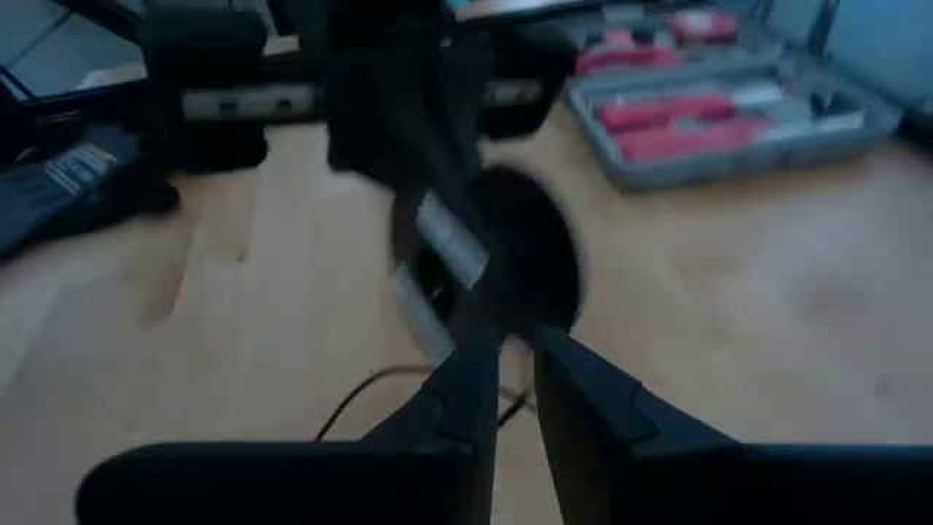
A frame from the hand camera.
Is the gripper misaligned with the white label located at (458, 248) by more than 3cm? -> no
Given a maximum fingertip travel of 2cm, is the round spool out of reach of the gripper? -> yes
